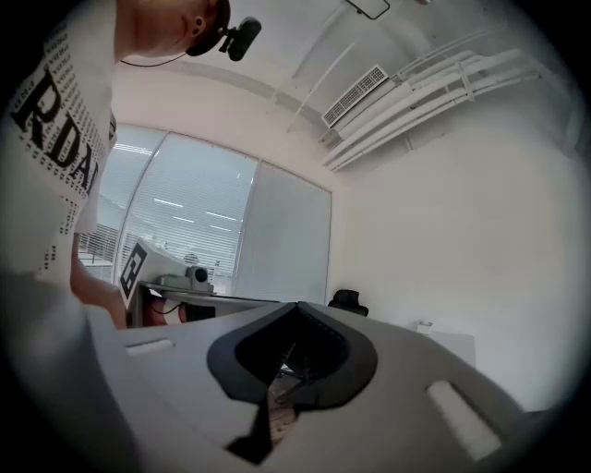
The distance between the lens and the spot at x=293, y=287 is 1.44 metres.
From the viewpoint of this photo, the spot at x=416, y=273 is 1.06 metres away.
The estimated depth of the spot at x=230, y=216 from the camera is 1.23 metres.
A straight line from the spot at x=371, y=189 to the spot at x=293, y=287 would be 1.60 metres long.
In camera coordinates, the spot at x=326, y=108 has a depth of 1.41 metres.
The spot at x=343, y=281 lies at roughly 1.80 metres from the camera.
